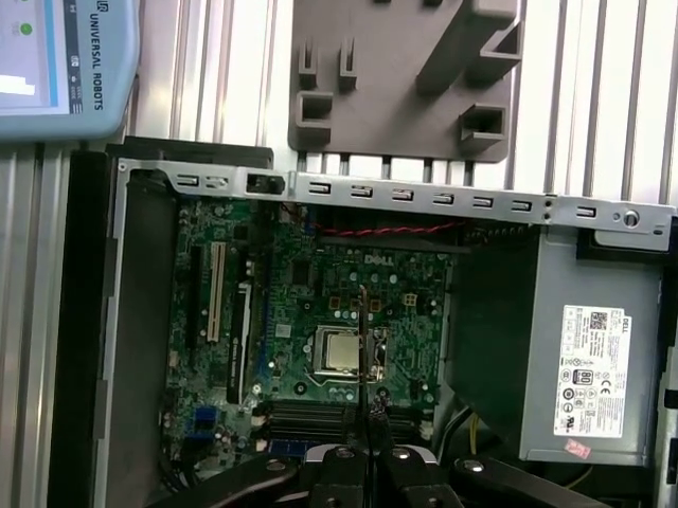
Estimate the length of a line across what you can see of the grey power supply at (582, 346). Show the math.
True span ≈ 15.2 cm
Edge pixels: (452, 339), (656, 351)
Span in pixels = sqrt((656 - 452)^2 + (351 - 339)^2) = 204 px
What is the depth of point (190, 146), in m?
0.247
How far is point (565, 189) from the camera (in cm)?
40.1
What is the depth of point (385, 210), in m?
0.225
